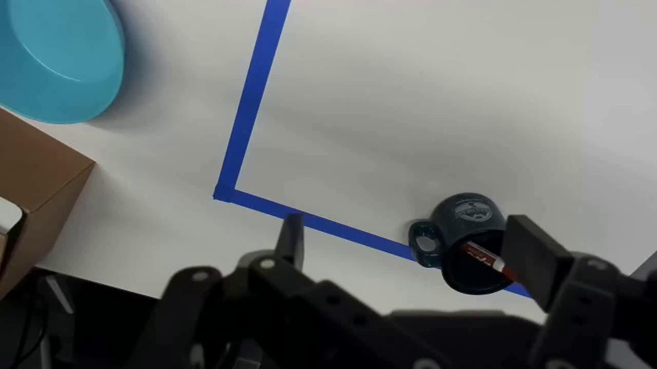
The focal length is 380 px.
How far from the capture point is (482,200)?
0.489 meters

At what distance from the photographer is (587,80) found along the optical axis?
0.425 meters

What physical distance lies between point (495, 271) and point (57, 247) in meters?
0.645

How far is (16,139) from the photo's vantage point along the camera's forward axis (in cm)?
44.6

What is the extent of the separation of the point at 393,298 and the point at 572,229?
0.281 m

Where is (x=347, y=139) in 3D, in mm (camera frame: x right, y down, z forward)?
(20, -59, 472)

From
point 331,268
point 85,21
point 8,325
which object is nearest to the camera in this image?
point 85,21

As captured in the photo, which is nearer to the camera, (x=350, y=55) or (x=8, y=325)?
(x=350, y=55)

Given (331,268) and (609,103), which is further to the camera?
(331,268)

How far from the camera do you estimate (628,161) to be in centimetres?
47.4

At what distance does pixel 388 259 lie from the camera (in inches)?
22.56

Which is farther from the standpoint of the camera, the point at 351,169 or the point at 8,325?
the point at 8,325

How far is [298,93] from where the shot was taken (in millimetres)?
444

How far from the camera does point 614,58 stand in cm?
41.2

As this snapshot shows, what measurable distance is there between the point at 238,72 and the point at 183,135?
0.114 metres

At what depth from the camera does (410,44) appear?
41.2 cm

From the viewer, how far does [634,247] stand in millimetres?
543

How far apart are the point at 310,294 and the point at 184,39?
40.9cm

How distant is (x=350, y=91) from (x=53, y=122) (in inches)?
12.94

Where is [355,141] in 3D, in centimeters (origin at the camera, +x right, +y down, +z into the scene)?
(3.1, -5.6, 47.5)

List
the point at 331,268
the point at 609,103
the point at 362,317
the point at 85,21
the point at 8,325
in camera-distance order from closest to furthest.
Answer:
the point at 362,317 < the point at 85,21 < the point at 609,103 < the point at 331,268 < the point at 8,325

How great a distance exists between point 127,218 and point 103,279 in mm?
149

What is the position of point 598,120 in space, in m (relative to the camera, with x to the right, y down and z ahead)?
(0.318, -0.078, 0.449)
